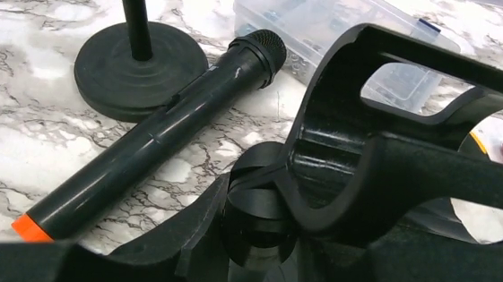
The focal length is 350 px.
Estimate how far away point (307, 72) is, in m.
0.33
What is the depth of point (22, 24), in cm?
32.3
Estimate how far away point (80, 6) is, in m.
0.35
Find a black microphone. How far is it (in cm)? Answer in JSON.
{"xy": [160, 143], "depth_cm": 24.6}
